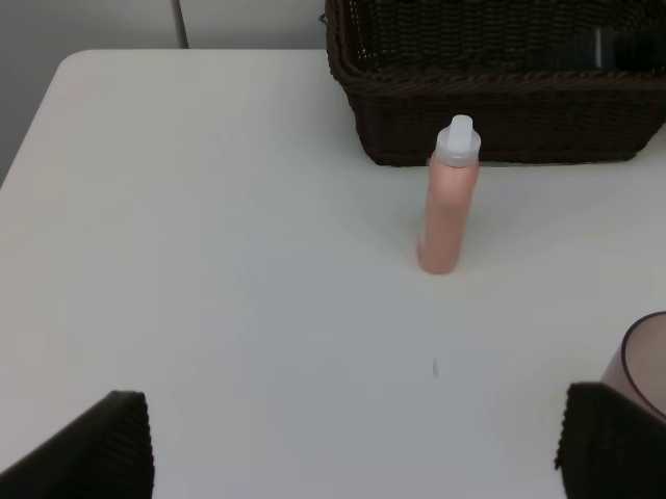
Question: Horizontal direction for moving the mauve cup to the dark brown basket at (414, 62)? (left/right)
Answer: Left

Question: Look at the bottle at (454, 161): is the mauve cup to its left or its right in the photo?
Answer: Right

Question: with the mauve cup as reference, is the dark brown basket at (414, 62) up or down in the image
Answer: Up

Question: In this gripper camera view, is the bottle narrow enough to fit between fingers that open to 4 cm? Yes or no?
Answer: Yes

Question: If the robot picked up the mauve cup and set it down at the dark brown basket at (414, 62), would the object move farther from the camera or closer to the camera?
Answer: Farther

Question: Does sliding the dark brown basket at (414, 62) across to the bottle bring it closer to the camera or take it farther from the camera?
Answer: Closer

Question: The bottle is the goal: which vertical direction on screen gets the mauve cup there?
Answer: Up

